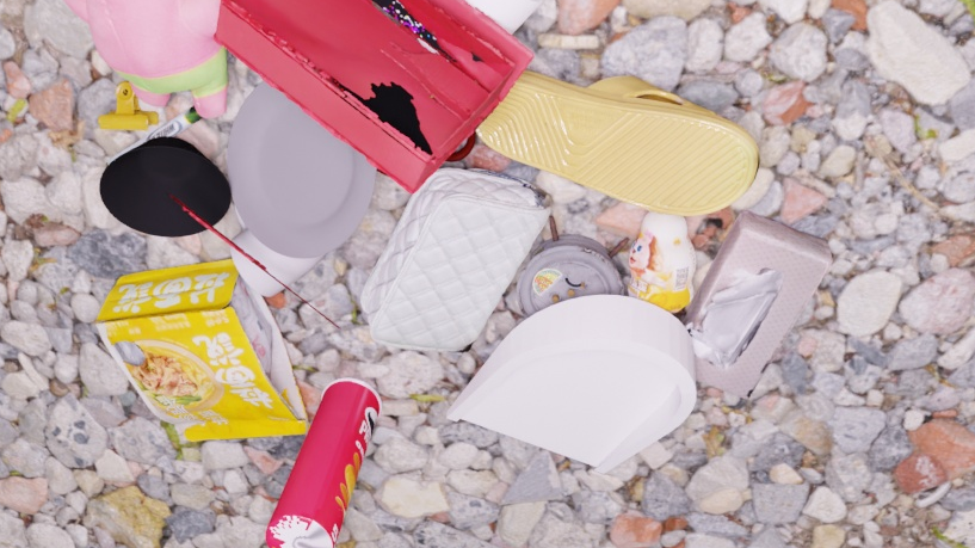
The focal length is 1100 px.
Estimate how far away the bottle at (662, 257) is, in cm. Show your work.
Opposite edges: (662, 213), (662, 308)
Actual span ≈ 9.1 cm
Span in pixels = 308 − 213 = 95 px
Depth = focal length × actual span / span in pixels = 1100 × 9.1 / 95 = 105.4 cm
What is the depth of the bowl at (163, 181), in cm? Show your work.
Opposite edges: (98, 187), (231, 188)
Actual span ≈ 13.0 cm
Span in pixels = √((231 − 98)² + (188 − 187)²) = 133 px
Depth = focal length × actual span / span in pixels = 1100 × 13.0 / 133 = 107.5 cm
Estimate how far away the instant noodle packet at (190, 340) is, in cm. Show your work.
Opposite edges: (107, 350), (286, 350)
Actual span ≈ 19.5 cm
Span in pixels = 286 − 107 = 179 px
Depth = focal length × actual span / span in pixels = 1100 × 19.5 / 179 = 119.8 cm
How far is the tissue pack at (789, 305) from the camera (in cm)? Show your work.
Opposite edges: (792, 228), (705, 386)
Actual span ≈ 17.5 cm
Span in pixels = √((792 − 705)² + (386 − 228)²) = 180 px
Depth = focal length × actual span / span in pixels = 1100 × 17.5 / 180 = 106.9 cm
